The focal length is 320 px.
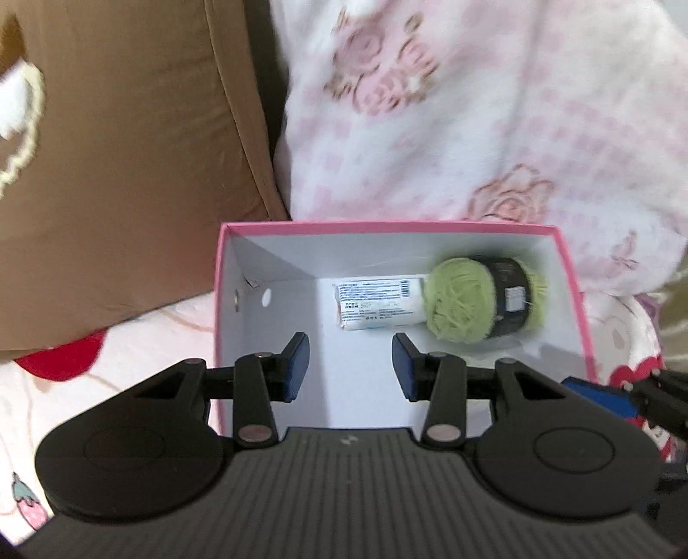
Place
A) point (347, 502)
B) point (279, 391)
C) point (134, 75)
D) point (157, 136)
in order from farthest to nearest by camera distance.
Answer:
point (157, 136) → point (134, 75) → point (279, 391) → point (347, 502)

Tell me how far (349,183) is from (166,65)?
149 mm

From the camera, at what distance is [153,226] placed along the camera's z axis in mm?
186

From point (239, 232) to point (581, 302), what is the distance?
0.882 feet

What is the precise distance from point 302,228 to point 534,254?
218 millimetres

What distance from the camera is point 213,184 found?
193 millimetres

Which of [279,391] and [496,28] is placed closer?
[279,391]

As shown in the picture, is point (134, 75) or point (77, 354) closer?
point (134, 75)

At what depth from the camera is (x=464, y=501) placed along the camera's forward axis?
40 mm

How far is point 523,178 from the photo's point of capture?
231 millimetres

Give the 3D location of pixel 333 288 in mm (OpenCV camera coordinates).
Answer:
(-12, 22, 290)

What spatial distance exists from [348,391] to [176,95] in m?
0.255

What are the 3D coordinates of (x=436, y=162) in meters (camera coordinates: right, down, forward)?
(0.065, -0.074, 0.219)

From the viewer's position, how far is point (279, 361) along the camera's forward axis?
105mm

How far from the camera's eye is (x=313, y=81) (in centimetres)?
18.1

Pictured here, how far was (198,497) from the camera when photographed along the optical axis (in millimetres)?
40

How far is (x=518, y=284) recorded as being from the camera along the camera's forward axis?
24.7 centimetres

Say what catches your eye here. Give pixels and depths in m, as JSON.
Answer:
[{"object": "pink-rimmed box", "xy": [389, 226], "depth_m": 0.210}]
